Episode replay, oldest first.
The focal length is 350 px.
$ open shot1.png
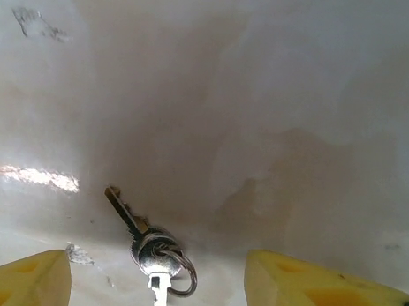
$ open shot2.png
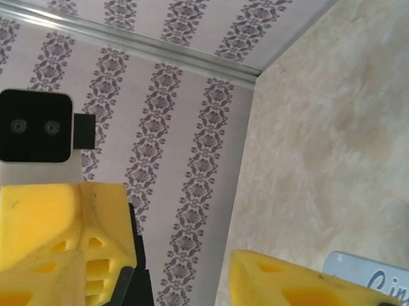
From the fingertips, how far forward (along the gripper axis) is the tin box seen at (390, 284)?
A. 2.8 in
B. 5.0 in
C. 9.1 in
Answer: A
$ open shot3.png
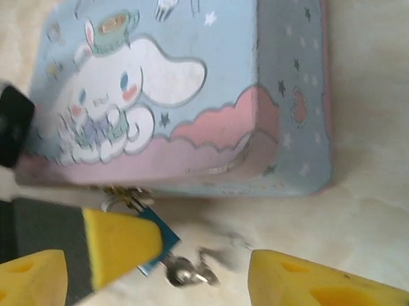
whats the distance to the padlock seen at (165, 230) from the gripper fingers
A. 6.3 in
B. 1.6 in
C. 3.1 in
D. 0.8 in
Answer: C
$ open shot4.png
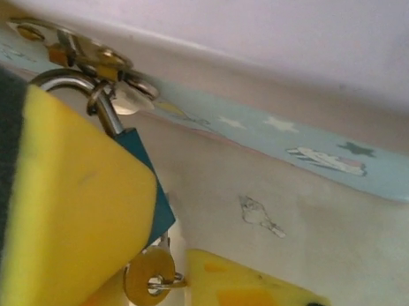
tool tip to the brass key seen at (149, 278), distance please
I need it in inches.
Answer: 0.4 in
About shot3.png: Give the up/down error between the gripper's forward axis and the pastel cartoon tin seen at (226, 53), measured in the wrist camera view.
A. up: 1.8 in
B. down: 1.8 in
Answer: A
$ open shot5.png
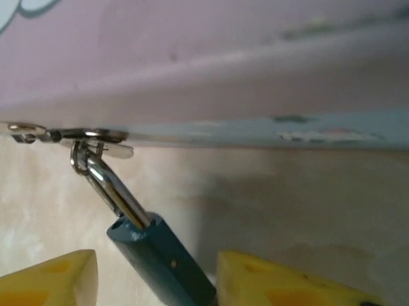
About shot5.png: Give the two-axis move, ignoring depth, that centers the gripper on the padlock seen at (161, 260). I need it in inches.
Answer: right: 0.0 in; up: 0.3 in
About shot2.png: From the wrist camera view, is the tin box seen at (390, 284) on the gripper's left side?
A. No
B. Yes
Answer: A
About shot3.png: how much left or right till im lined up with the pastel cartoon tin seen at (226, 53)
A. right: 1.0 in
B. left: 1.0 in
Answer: A
